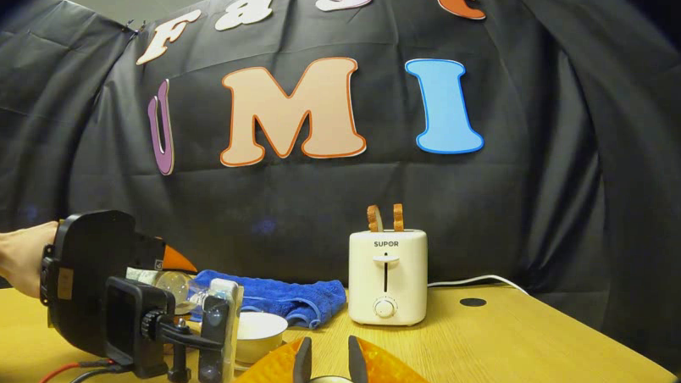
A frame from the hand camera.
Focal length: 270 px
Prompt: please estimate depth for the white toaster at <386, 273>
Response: 40.4 centimeters

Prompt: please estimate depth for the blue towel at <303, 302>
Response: 44.9 centimeters

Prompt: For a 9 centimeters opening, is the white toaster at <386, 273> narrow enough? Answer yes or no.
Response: no

